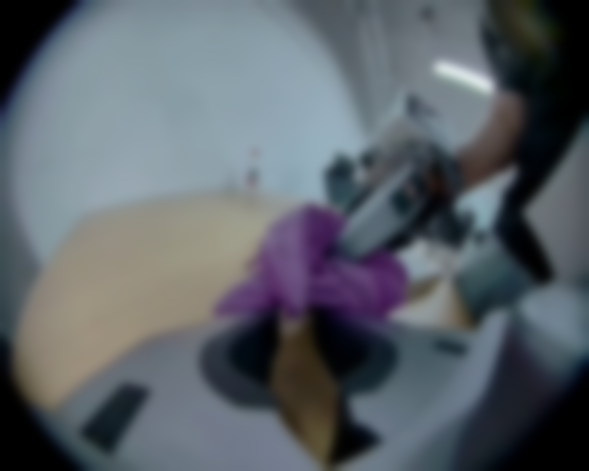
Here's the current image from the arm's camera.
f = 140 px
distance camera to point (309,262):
9.3 centimetres
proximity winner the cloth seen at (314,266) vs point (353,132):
the cloth seen at (314,266)
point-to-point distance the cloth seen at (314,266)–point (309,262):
1.3 centimetres
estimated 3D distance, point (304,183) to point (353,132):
204.3 centimetres
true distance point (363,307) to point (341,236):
6.0 centimetres
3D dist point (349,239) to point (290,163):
130.1 centimetres
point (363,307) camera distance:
9.4 centimetres
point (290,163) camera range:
121.5 centimetres
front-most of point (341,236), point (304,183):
point (341,236)
